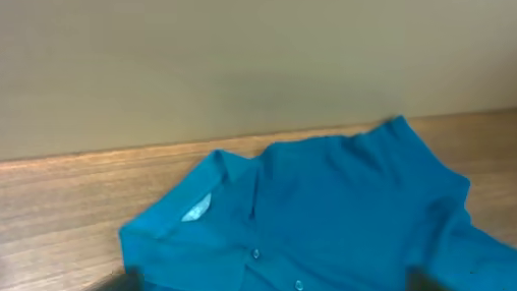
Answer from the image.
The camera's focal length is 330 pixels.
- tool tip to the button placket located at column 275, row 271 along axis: 21.5 cm.
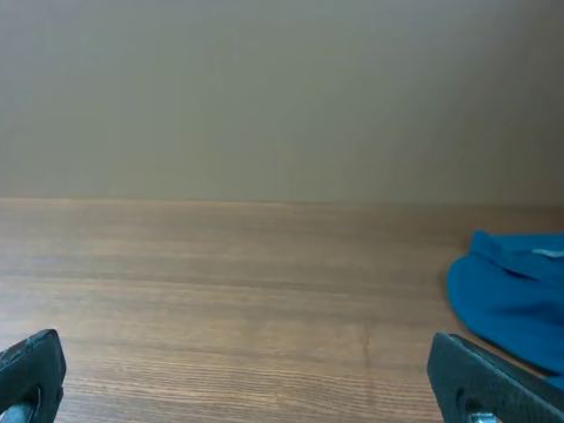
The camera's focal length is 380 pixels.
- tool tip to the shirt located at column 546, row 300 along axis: 22.6 cm.
